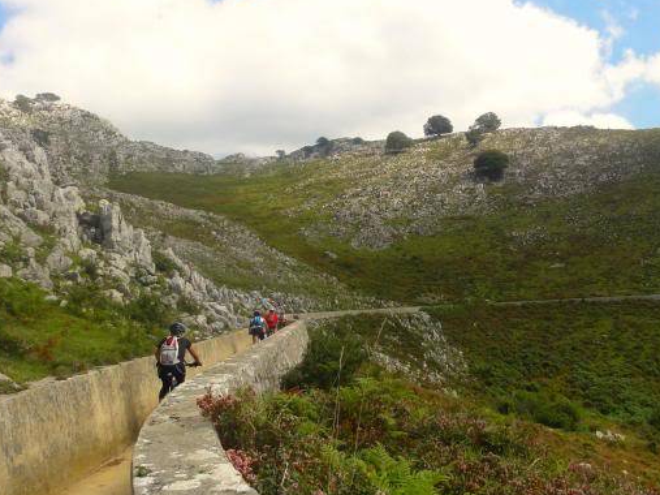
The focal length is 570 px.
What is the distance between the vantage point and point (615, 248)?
74.4m

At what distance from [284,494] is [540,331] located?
1965 inches

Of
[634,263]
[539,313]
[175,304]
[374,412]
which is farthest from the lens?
[634,263]

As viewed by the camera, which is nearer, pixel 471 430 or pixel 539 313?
pixel 471 430

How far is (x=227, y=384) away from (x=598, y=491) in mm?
8059

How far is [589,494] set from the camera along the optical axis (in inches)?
418

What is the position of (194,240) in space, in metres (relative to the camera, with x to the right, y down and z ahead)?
(-14.63, -0.93, 65.22)

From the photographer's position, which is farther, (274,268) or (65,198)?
(274,268)

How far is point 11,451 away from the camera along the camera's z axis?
8.94 meters

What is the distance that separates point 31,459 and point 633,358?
46.8 meters

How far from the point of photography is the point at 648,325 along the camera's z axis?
1999 inches

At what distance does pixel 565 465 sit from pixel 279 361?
803cm

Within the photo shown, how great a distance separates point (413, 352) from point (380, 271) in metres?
34.4

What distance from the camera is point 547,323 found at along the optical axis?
5318cm

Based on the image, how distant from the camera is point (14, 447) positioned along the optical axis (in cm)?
908

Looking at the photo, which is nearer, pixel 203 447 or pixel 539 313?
pixel 203 447

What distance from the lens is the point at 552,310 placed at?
185 ft

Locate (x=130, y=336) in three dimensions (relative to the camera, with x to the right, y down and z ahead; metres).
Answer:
(-6.43, 2.88, 19.93)

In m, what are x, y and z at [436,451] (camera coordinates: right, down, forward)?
(2.08, 3.88, 10.93)

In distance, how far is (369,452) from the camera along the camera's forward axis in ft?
27.8

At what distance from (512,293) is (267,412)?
6229cm

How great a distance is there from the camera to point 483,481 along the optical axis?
9.68 metres

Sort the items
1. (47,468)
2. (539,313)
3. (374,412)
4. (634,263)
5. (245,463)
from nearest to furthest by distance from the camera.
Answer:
(245,463), (47,468), (374,412), (539,313), (634,263)
